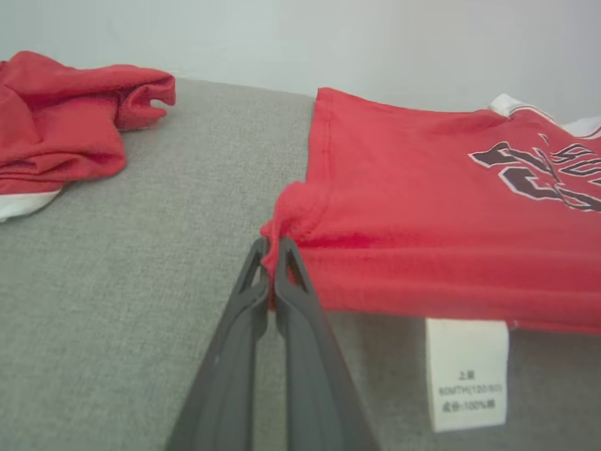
As for the spot at column 529, row 391 and the spot at column 3, row 96, the farther away is the spot at column 3, row 96.
The camera sees the spot at column 384, row 75 at a depth of 530 mm.
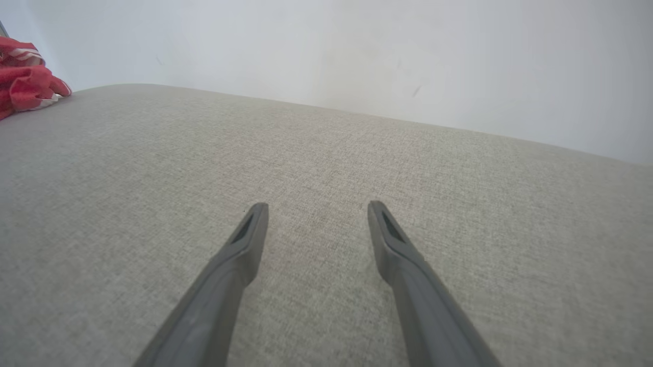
As for the pale wall at column 357, row 50 and the spot at column 498, row 307, the farther away is the pale wall at column 357, row 50.
The camera sees the spot at column 187, row 186 at a depth of 143 mm.
